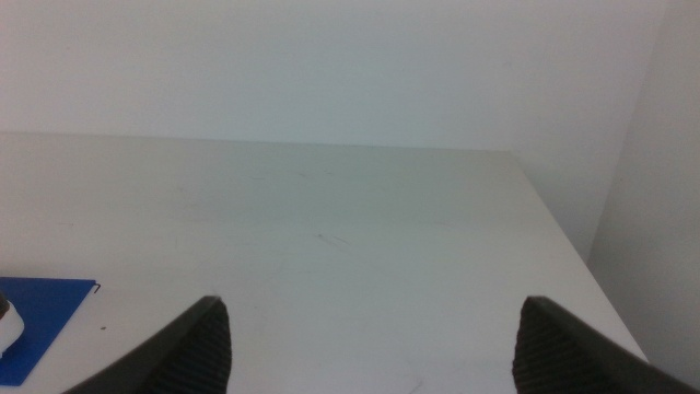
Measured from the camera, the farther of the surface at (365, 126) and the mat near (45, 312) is the surface at (365, 126).
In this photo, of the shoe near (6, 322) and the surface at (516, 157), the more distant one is the surface at (516, 157).
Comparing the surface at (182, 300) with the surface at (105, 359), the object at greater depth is the surface at (182, 300).
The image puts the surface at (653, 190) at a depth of 0.592 m.
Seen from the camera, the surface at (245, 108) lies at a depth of 0.637 m.
